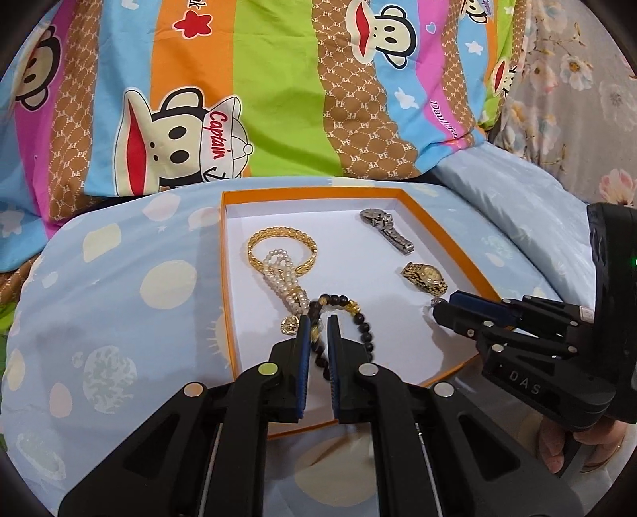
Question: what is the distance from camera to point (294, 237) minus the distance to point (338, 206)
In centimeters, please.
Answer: -4.3

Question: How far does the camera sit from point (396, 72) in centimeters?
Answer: 40.5

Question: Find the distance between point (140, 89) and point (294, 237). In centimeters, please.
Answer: 30.4

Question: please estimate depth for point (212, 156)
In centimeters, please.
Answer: 29.2

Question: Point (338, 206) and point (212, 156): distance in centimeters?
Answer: 18.8

